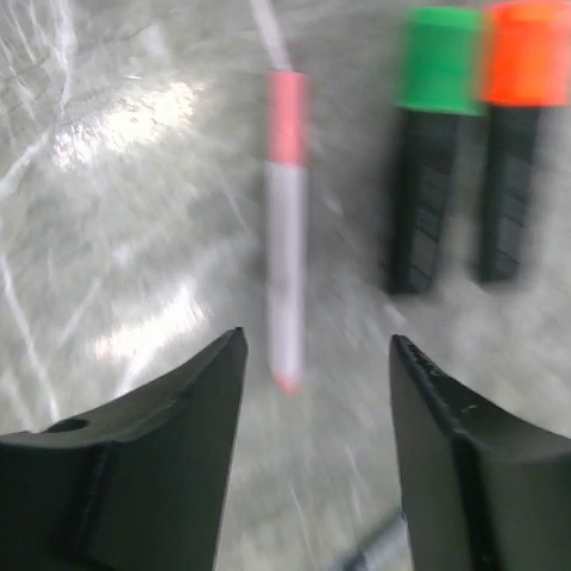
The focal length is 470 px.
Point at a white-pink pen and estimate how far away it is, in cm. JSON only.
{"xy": [287, 171], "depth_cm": 16.8}
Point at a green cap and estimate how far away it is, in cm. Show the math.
Location: (443, 36)
Edges: (403, 56), (478, 62)
Size in the image = sqrt((478 - 403)**2 + (62 - 56)**2) = 75 px
Physical size ~ 2.6 cm
Depth = focal length * physical size / size in the image = 470 * 2.6 / 75 = 16.3 cm
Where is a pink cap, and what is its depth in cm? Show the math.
Location: (287, 83)
Edges: (287, 163), (288, 71)
Size in the image = sqrt((288 - 287)**2 + (163 - 71)**2) = 92 px
Physical size ~ 3.0 cm
Depth = focal length * physical size / size in the image = 470 * 3.0 / 92 = 15.3 cm
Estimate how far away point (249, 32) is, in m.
0.16
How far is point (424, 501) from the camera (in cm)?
9.2
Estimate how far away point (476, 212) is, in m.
0.19
